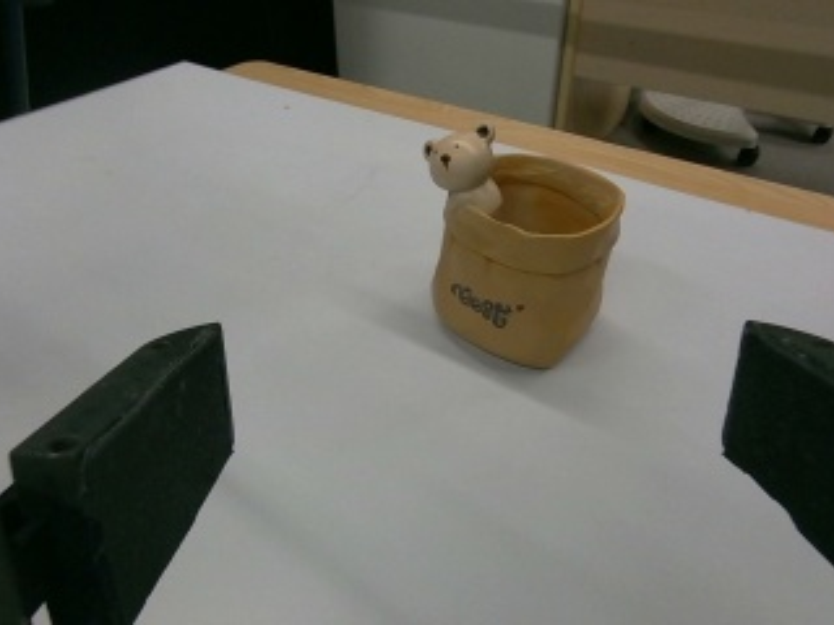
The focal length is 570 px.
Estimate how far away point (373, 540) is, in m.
0.208
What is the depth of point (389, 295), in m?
0.318
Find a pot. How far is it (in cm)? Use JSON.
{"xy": [527, 261], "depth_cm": 23.3}
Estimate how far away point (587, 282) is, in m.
0.249
